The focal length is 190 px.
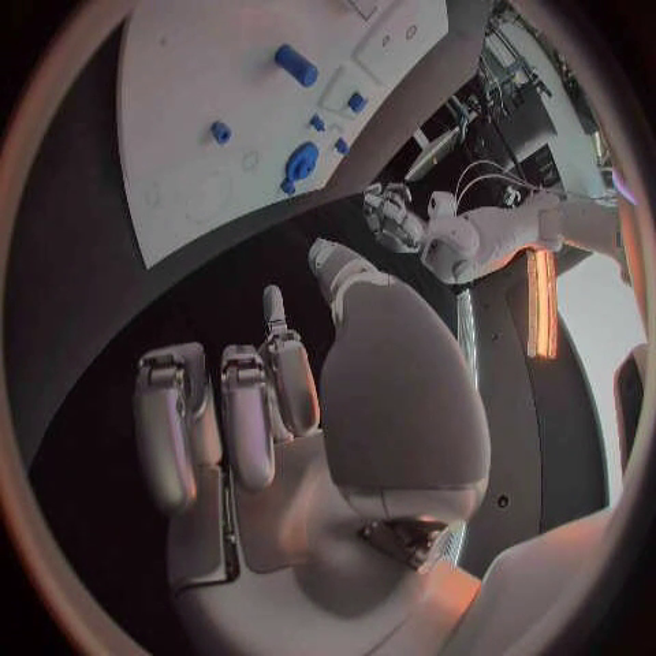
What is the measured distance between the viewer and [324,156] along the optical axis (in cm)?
28.9

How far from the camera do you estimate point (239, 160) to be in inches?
6.59

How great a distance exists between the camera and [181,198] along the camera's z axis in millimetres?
140

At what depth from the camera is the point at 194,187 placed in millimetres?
145

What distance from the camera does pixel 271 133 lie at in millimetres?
166

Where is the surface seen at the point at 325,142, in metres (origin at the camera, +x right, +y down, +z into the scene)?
(0.006, -0.252, 0.255)

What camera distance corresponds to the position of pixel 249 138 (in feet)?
0.50

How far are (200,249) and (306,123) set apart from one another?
0.726 ft

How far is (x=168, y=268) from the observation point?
213 mm

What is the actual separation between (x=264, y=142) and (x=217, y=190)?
7.2 centimetres

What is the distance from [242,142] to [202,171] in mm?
49

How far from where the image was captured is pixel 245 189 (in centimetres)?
21.6

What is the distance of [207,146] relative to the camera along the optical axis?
12.0 cm

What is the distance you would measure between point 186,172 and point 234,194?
0.287ft

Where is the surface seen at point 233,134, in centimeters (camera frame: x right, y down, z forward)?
(-8.8, -15.2, 13.1)

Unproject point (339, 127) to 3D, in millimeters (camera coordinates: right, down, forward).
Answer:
(29, -268, 239)
